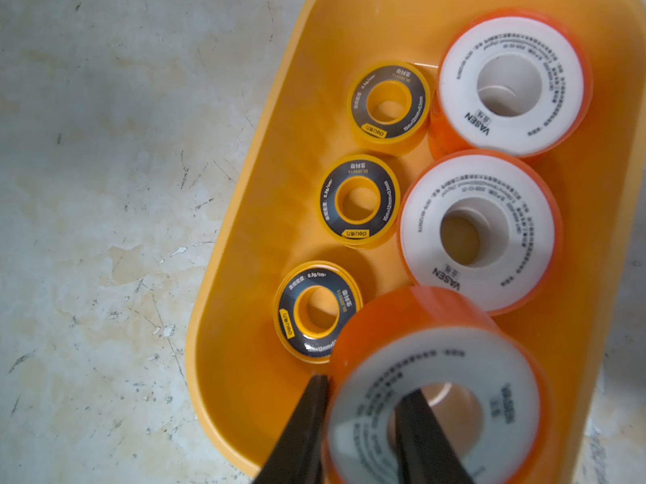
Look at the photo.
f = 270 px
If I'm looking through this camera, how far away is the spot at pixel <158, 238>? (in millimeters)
226
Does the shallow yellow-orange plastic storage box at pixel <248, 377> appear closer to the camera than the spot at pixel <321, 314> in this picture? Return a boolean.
True
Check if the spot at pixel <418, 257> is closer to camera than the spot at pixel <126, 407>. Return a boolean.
True
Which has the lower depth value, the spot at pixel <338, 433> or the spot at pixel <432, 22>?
spot at pixel <338, 433>
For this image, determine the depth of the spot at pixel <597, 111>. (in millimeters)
115
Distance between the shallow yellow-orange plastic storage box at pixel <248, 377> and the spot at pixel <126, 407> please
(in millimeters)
131
